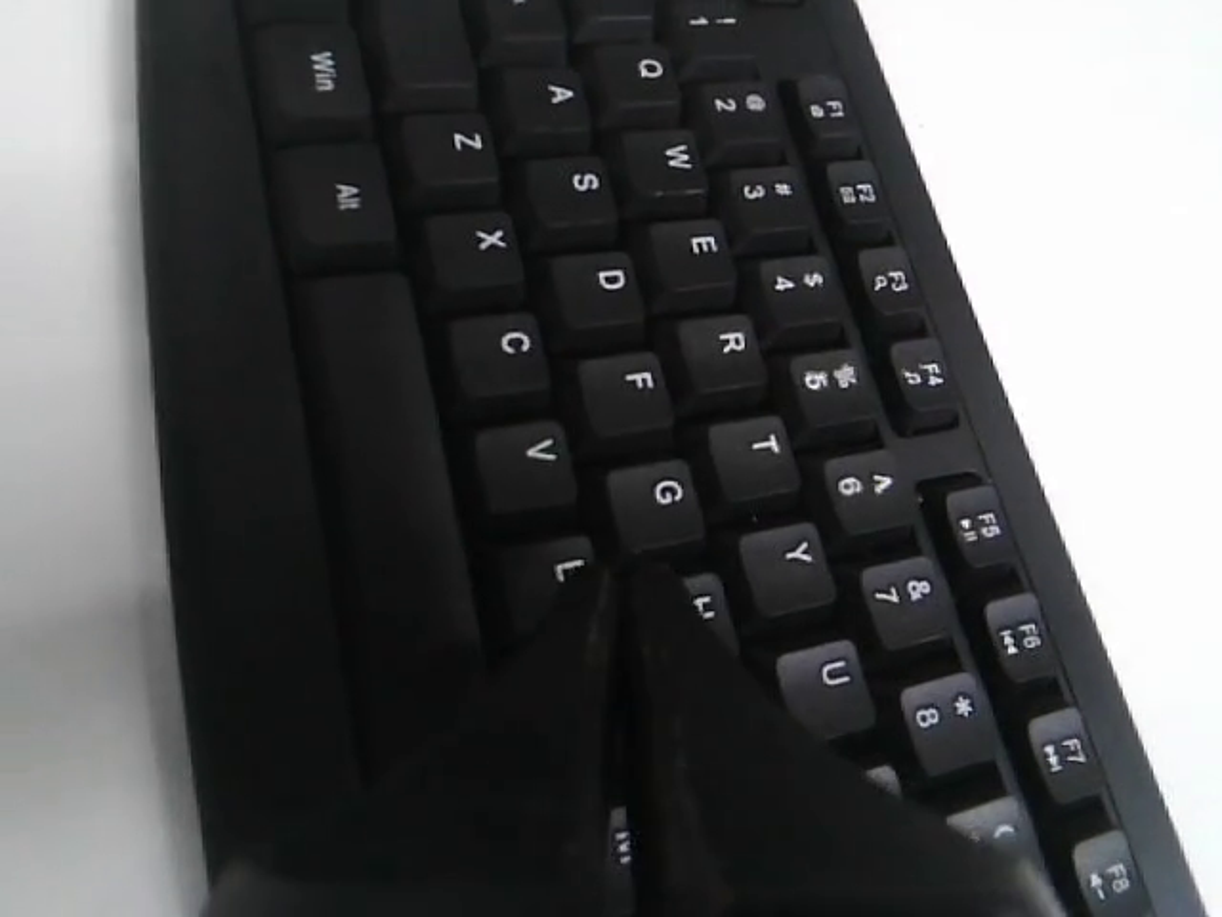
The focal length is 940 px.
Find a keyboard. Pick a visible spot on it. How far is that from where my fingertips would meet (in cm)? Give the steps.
Where the fingertips would meet: pixel (622, 684), depth ≈ 12.0 cm
Keyboard: pixel (537, 291), depth ≈ 15.9 cm
Forward = object depth - fingertip depth = 15.9 - 12.0 = 3.9 cm
Right of the fingertips ≈ -1.4 cm
Down from the fingertips ≈ -5.5 cm
Distance = √(forward² + right² + down²) = √(3.9² + (-1.4)² + (-5.5)²) = 6.9 cm
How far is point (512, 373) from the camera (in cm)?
15.0
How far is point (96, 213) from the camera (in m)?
0.158
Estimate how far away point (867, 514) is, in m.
0.160
